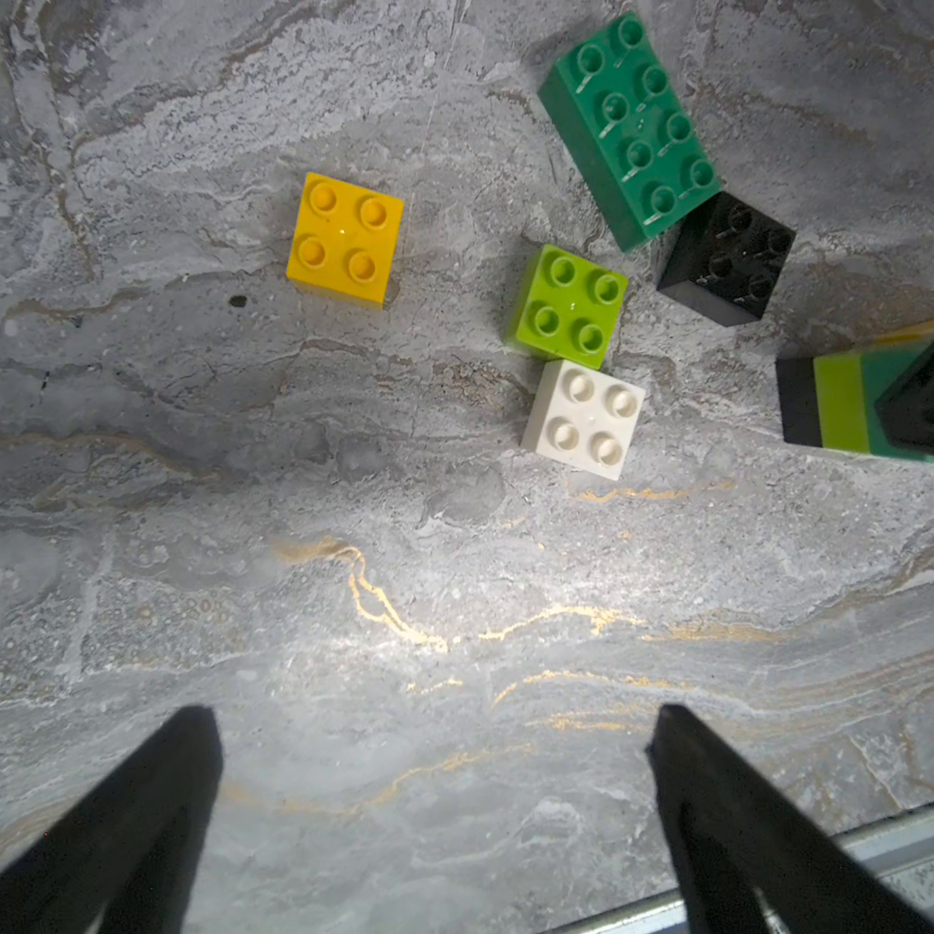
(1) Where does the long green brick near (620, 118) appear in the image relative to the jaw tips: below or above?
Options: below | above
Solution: above
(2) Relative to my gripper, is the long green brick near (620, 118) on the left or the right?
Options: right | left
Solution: right
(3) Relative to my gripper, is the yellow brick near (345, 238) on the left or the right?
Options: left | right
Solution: left
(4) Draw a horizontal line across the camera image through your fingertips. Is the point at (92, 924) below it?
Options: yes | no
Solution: yes
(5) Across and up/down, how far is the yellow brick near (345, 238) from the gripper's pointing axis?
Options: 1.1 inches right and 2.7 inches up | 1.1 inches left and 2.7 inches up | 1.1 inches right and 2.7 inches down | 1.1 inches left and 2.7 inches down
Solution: 1.1 inches left and 2.7 inches up
